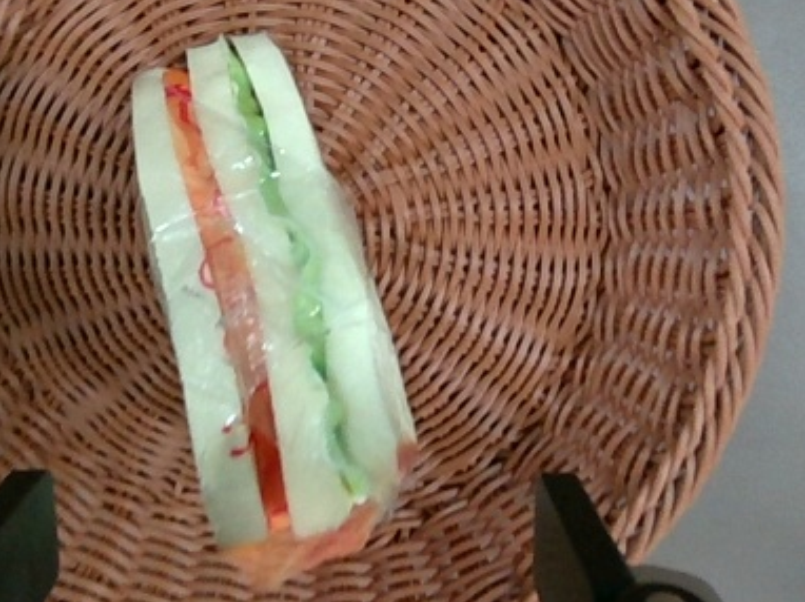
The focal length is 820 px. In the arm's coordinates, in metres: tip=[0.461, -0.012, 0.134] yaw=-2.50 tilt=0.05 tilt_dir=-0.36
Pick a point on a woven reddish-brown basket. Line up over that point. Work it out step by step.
Woven reddish-brown basket: pixel (567, 89)
Going straight down, the gripper lands at: (306, 461)
Offset right in the picture ≈ 0.078 m
Offset up in the picture ≈ 0.083 m
Picture right, in the arm's axes = (cos(yaw), sin(yaw)) = (cos(-2.50), sin(-2.50)) = (-0.801, -0.598)
Picture up, in the arm's axes = (-sin(yaw), cos(yaw)) = (0.598, -0.801)
Move = offset right × picture right + offset up × picture up = 0.078 × (-0.801, -0.598) + 0.083 × (0.598, -0.801) = (-0.013, -0.113) m
Goal = tip + move = (0.461, -0.012) + (-0.013, -0.113) = (0.448, -0.125) m
Length of the move = √((-0.013)² + (-0.113)²) = 0.114 m
Lined up before moving (within 0.02 m)? 0.114 ≥ 0.02, so no
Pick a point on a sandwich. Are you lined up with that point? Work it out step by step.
Sandwich: pixel (272, 320)
Going straight down, the gripper lands at: (306, 461)
Offset right in the picture ≈ -0.010 m
Offset up in the picture ≈ 0.027 m
Picture right, in the arm's axes = (cos(yaw), sin(yaw)) = (cos(-2.50), sin(-2.50)) = (-0.801, -0.598)
Picture up, in the arm's axes = (-sin(yaw), cos(yaw)) = (0.598, -0.801)
Move = offset right × picture right + offset up × picture up = -0.010 × (-0.801, -0.598) + 0.027 × (0.598, -0.801) = (0.024, -0.016) m
Goal = tip + move = (0.461, -0.012) + (0.024, -0.016) = (0.485, -0.028) m
Length of the move = √(0.024² + (-0.016)²) = 0.029 m
Lined up (within 0.02 m)? 0.029 ≥ 0.02, so no
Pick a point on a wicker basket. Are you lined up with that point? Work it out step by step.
Wicker basket: pixel (567, 26)
Going straight down, the gripper lands at: (306, 461)
Offset right in the picture ≈ 0.077 m
Offset up in the picture ≈ 0.103 m
Picture right, in the arm's axes = (cos(yaw), sin(yaw)) = (cos(-2.50), sin(-2.50)) = (-0.801, -0.598)
Picture up, in the arm's axes = (-sin(yaw), cos(yaw)) = (0.598, -0.801)
Move = offset right × picture right + offset up × picture up = 0.077 × (-0.801, -0.598) + 0.103 × (0.598, -0.801) = (0.000, -0.129) m
Goal = tip + move = (0.461, -0.012) + (0.000, -0.129) = (0.461, -0.141) m
Length of the move = √(0.000² + (-0.129)²) = 0.129 m
Lined up (within 0.02 m)? 0.129 ≥ 0.02, so no
